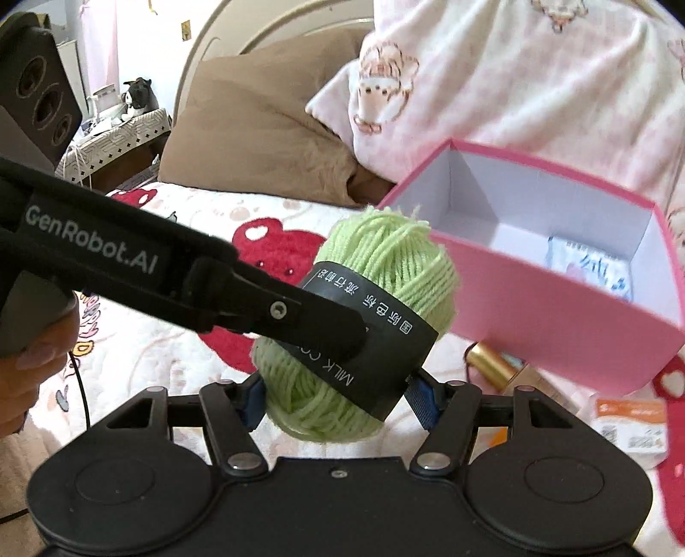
How much distance separates the camera from the blue-and-white packet seen at [595, 266]?
Depth: 28.1 cm.
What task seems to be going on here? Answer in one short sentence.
Someone seems to be using a hand-held gripper to move a ball of yarn, perhaps into the open box.
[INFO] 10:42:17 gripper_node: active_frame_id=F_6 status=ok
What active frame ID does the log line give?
F_6
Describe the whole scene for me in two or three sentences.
A black gripper holds a ball of light green yarn with a black paper label above a bed with a patterned cover. Behind it is an open pink box with a small packet inside, and a few small items lie next to the box. Brown and pink-and-white pillows rest against the headboard, and a hand is visible at the left edge.
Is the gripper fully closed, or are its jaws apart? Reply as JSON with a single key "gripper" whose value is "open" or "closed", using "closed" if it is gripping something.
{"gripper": "closed"}
